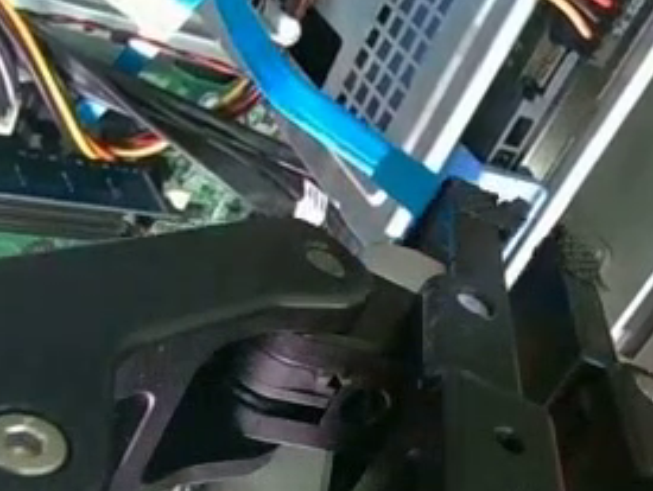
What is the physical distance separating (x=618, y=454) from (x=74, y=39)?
20.7 cm

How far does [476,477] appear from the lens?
8.3cm

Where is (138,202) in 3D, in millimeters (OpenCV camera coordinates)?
(-64, -14, 336)

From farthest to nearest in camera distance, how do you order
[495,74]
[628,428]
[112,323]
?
[495,74] > [628,428] > [112,323]

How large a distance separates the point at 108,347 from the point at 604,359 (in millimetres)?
72

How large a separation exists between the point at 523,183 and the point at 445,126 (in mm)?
24

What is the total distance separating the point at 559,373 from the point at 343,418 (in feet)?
0.107

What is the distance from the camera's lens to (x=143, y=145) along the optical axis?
12.03 inches

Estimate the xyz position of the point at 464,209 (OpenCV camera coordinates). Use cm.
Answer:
(2.2, -0.6, 15.0)

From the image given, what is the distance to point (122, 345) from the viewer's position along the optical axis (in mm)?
88

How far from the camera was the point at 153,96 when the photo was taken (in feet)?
0.909

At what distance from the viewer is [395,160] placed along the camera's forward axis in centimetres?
16.3

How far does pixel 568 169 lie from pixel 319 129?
0.314 feet

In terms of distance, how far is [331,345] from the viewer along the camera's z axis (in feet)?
0.376

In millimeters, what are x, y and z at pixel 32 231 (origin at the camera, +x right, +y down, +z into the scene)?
(-103, -4, 346)

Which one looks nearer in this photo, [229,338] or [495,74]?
[229,338]

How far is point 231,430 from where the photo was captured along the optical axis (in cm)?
11.3

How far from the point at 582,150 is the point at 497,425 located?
15.4 cm

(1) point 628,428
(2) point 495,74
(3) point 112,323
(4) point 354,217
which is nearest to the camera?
(3) point 112,323

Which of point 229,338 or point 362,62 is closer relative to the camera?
point 229,338

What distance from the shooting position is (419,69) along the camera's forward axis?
23.2 centimetres

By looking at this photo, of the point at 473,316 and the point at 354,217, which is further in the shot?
the point at 354,217

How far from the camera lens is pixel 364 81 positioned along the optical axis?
9.84 inches
